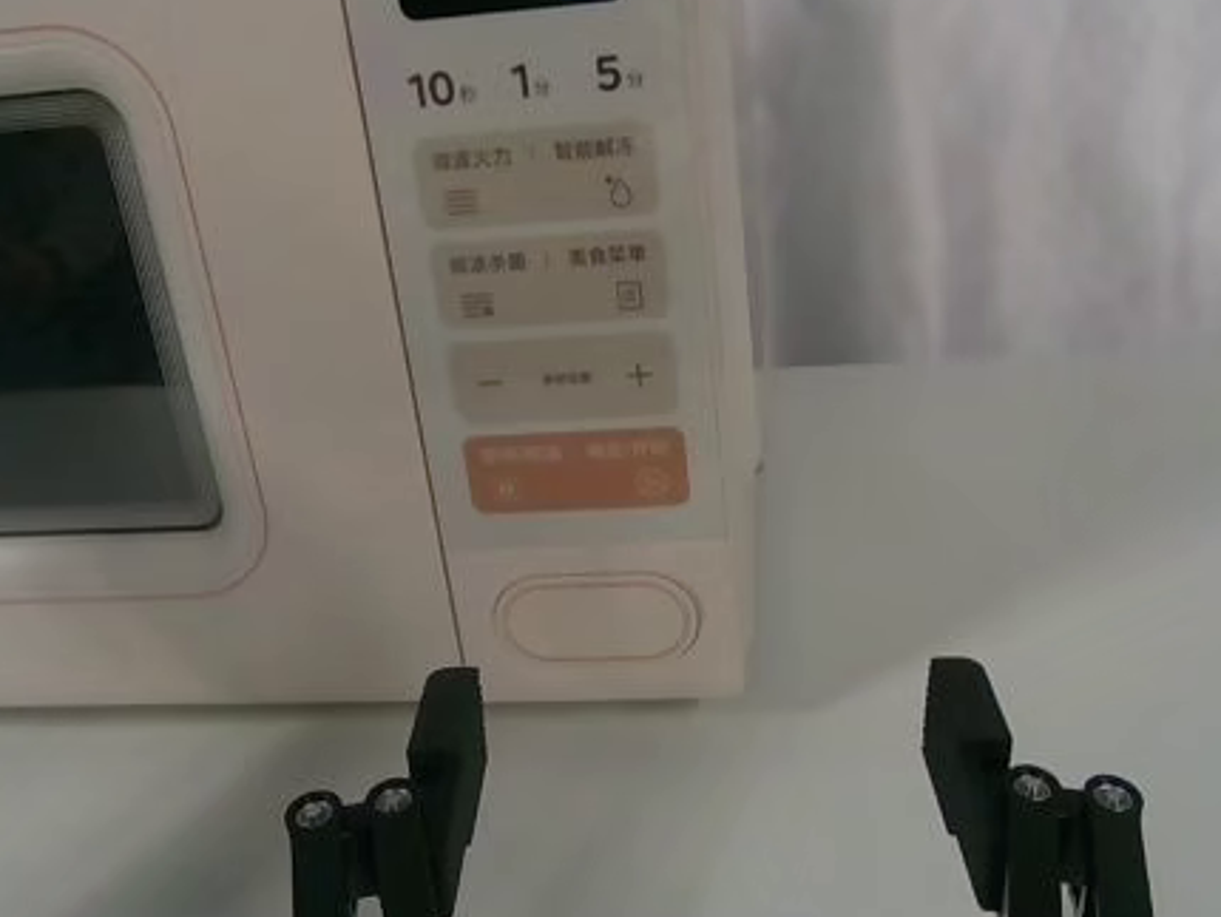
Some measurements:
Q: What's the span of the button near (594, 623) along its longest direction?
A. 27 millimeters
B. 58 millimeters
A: B.
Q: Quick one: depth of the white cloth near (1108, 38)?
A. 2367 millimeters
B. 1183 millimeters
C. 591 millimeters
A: C.
